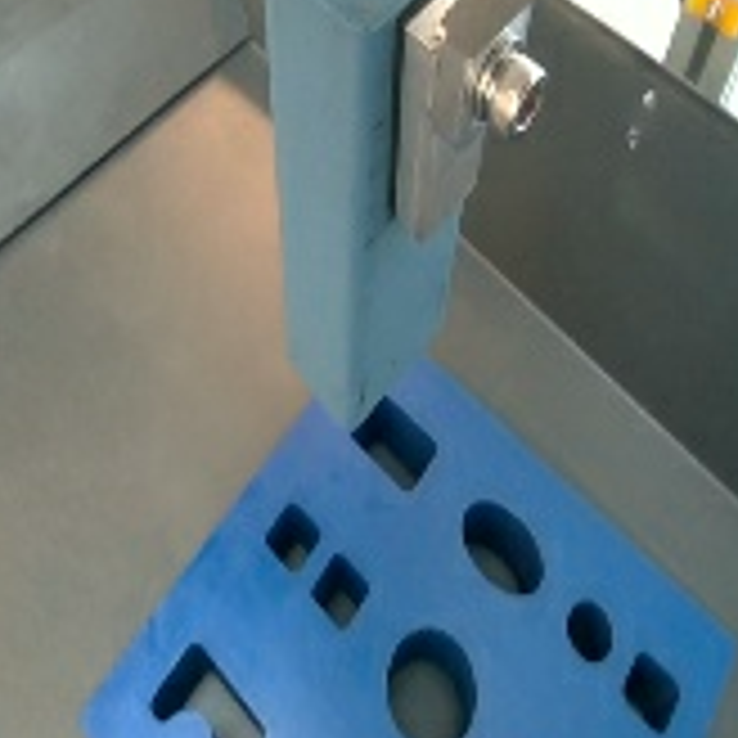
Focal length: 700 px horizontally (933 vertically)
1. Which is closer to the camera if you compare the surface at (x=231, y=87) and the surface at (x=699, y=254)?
surface at (x=699, y=254)
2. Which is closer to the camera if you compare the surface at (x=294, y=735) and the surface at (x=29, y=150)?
surface at (x=294, y=735)
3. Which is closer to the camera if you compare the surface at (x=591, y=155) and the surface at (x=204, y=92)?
surface at (x=591, y=155)
